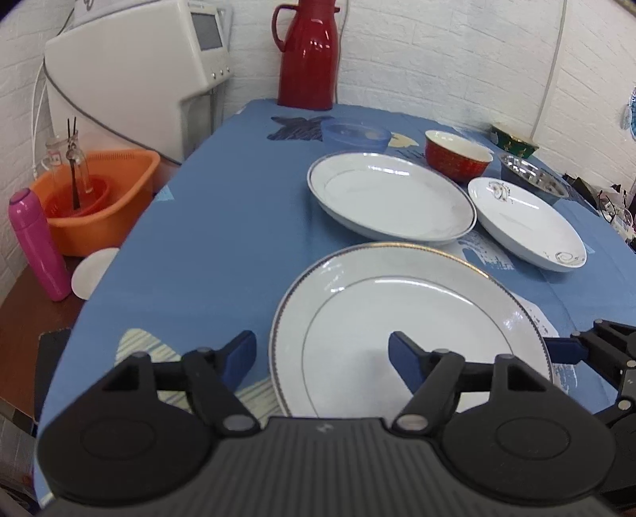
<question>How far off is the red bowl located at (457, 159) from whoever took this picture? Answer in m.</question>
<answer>0.350 meters.</answer>
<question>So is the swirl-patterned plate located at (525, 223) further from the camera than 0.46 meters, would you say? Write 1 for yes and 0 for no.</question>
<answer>0</answer>
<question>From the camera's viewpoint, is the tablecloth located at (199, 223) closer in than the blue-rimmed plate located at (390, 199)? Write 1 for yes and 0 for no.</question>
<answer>1</answer>
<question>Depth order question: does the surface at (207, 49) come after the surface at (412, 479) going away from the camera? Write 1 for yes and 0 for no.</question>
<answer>1</answer>
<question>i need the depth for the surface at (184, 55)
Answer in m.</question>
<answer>0.408 meters.</answer>
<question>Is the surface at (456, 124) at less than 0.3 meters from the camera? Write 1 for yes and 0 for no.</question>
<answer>0</answer>
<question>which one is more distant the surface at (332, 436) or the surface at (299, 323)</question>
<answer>The surface at (299, 323).</answer>
